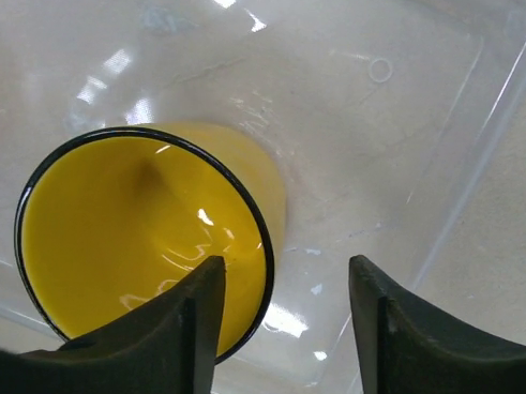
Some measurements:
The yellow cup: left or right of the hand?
Left!
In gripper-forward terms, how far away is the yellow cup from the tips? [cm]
About 4.9 centimeters, forward only.
